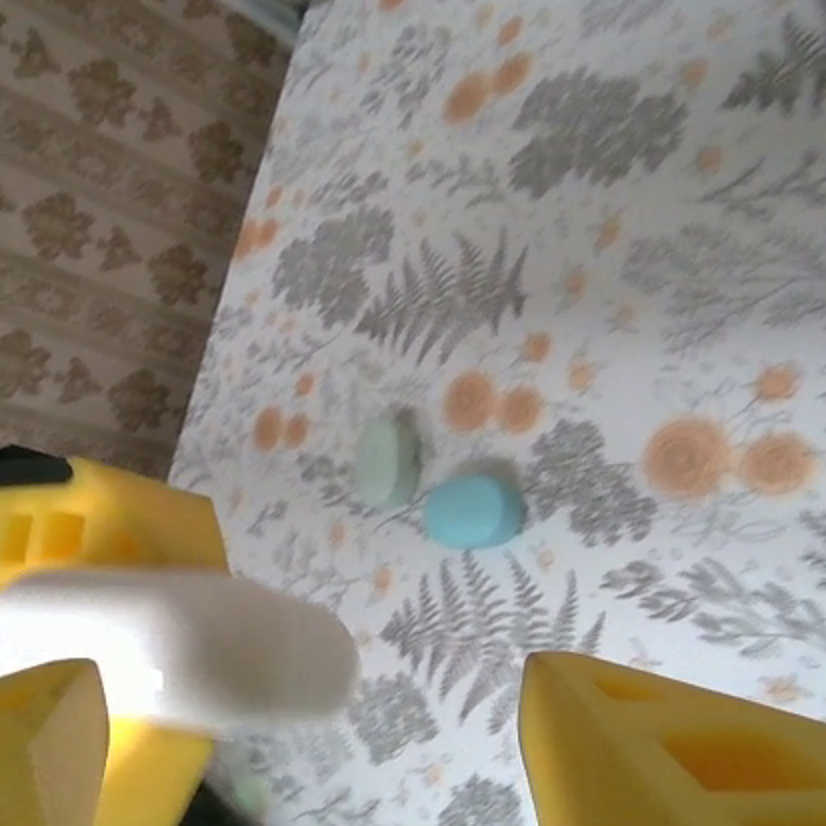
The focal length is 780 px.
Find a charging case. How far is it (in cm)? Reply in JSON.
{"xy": [473, 511], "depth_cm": 44.6}
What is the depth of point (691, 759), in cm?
7.1
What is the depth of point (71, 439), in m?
0.799
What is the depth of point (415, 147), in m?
0.614
